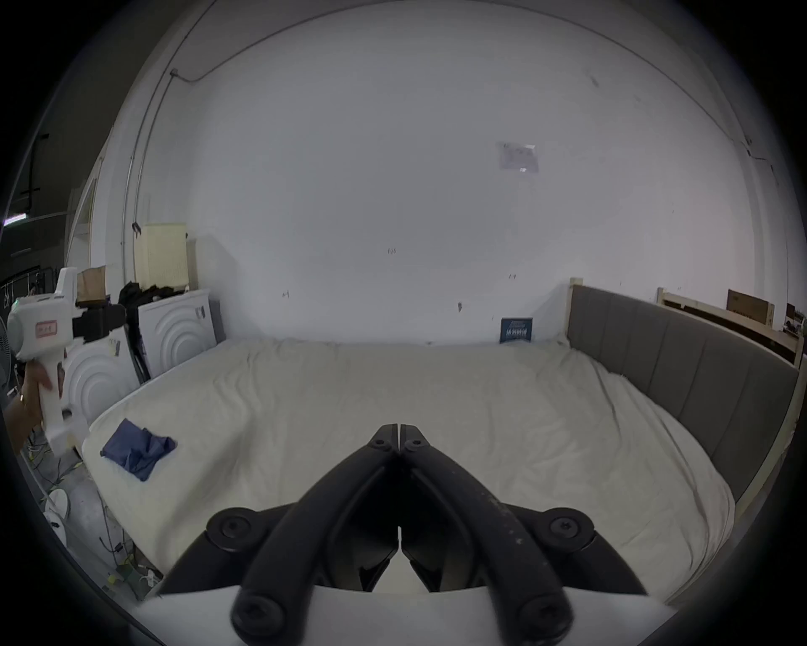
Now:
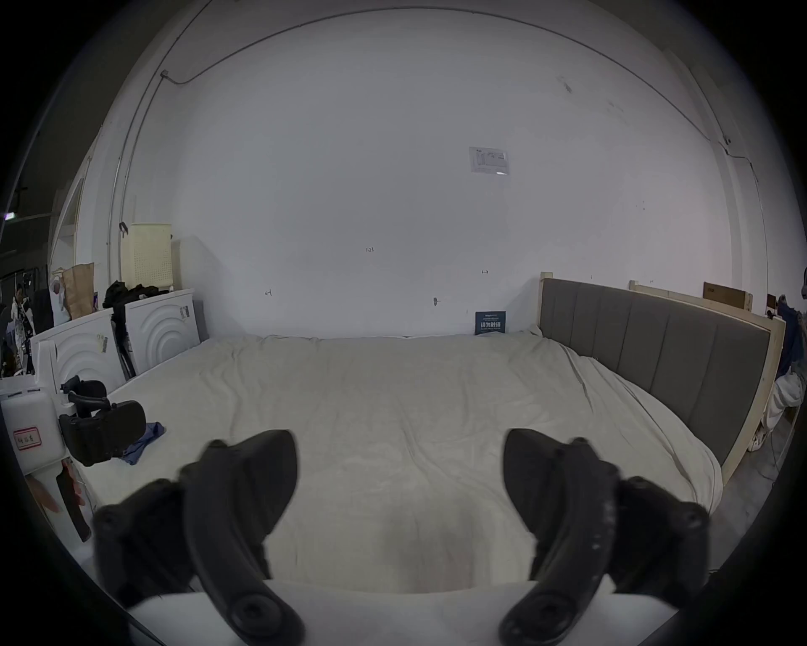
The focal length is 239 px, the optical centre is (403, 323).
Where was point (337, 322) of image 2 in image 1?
[356, 326]
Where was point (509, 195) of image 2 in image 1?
[538, 195]
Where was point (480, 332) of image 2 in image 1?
[505, 339]
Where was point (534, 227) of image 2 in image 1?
[564, 230]
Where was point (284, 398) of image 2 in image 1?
[299, 414]
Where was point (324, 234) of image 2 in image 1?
[343, 234]
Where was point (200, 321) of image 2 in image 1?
[217, 321]
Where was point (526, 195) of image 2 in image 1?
[555, 195]
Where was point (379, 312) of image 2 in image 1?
[400, 317]
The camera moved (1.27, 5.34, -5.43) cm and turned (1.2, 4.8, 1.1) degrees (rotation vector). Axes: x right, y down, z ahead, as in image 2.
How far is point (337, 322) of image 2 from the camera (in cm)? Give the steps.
Match in image 1: (356, 326)
Lens distortion: small
Corrected for the turn = (356, 326) rotated by (-1.2, -4.8, -1.1) degrees = (335, 332)
Shift in y = 332 − 322 = 10 px
Pixels from centre = 332 − 323 = 9 px
Depth = (focal length × move down − pixels from centre × move ahead) ÷ shift = (239 × 5.34 − 9 × (-5.43)) ÷ 10 = (1276.26 − (-48.87)) ÷ 10 = 1325.13 ÷ 10 = 132.5 cm
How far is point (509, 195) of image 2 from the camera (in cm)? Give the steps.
Match in image 1: (538, 195)
Lens distortion: too large to triangulate
Depth ≈ 111.7 cm
